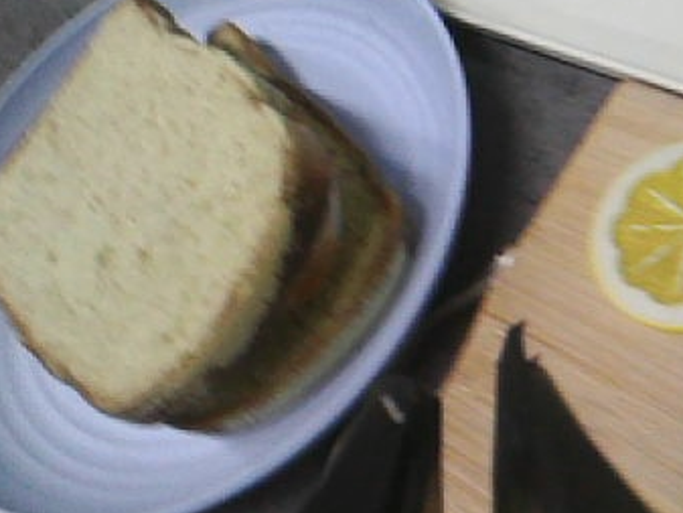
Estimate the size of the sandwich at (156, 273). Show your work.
Real size ≈ 12.5 cm
Edges: (69, 384), (303, 88)
Size in the image = sqrt((303 - 69)^2 + (384 - 88)^2) = 377 px
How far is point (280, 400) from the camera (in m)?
0.30
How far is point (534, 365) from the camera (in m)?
0.12
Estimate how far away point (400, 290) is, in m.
0.31
